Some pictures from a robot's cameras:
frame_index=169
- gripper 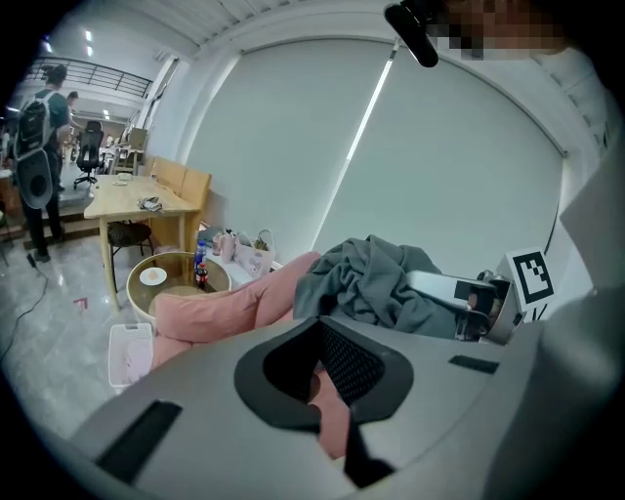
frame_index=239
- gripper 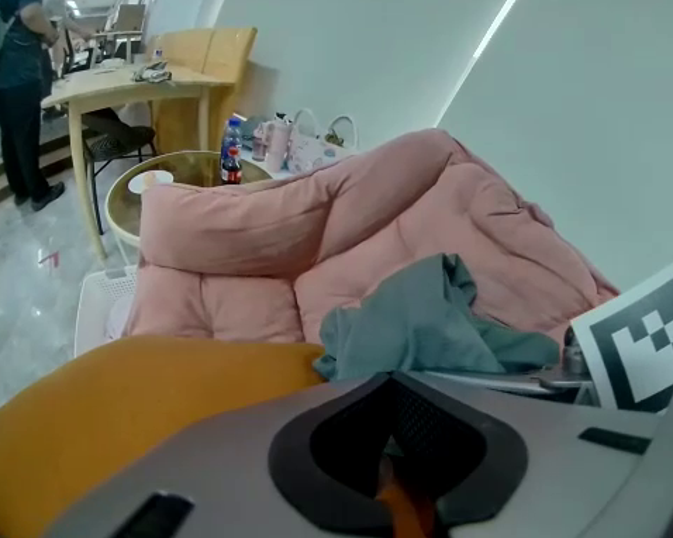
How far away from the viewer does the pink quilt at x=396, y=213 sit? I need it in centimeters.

44

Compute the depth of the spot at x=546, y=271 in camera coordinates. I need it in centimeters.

21

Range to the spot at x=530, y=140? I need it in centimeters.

43

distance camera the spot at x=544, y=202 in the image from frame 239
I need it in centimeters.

48

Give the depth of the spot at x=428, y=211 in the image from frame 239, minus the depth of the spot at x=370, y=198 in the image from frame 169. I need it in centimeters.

-38

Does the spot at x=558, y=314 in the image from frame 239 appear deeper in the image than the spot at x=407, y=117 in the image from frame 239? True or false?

False.

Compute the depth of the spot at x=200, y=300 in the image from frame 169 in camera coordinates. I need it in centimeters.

46

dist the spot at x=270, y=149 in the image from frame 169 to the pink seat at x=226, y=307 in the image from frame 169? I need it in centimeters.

100

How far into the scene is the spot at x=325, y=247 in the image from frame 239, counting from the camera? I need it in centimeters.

49

